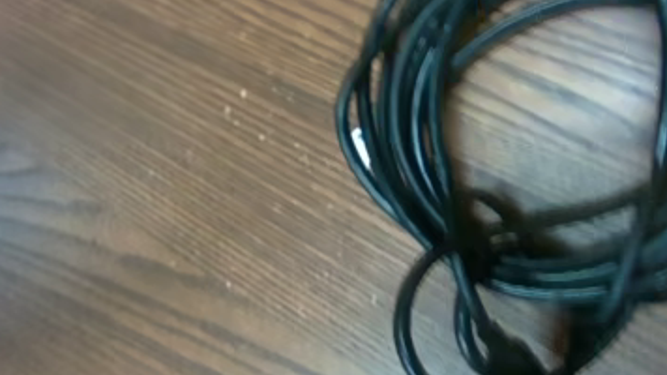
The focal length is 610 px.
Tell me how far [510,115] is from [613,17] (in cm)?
4.1

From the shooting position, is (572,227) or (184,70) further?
(184,70)

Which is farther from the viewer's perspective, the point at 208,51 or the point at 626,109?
the point at 208,51

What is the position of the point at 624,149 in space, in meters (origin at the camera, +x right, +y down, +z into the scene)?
(0.089, -0.012, 0.184)

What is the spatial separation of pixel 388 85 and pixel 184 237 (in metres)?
0.125

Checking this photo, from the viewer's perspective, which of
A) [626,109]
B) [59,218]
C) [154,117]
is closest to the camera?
[626,109]

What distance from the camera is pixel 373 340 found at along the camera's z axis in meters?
0.228

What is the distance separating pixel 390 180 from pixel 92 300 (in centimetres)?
18.6

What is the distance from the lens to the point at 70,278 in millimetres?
311

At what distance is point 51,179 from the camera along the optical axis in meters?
0.314

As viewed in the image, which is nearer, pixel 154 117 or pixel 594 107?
pixel 594 107

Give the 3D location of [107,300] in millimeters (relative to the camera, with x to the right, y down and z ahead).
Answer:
(-111, 56, 299)

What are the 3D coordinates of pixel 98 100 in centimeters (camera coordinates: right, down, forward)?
(-11.1, -4.1, 29.5)

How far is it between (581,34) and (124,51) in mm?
197

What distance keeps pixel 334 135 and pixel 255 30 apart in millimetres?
55

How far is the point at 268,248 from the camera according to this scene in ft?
0.819

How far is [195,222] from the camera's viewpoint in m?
0.269

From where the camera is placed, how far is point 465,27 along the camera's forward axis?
200mm

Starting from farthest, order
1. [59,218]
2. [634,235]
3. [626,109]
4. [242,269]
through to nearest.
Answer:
[59,218] → [242,269] → [626,109] → [634,235]

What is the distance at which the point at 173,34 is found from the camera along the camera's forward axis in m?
0.270

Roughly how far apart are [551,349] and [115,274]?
204mm

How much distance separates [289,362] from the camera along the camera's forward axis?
0.811ft

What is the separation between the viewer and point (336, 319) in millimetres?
235
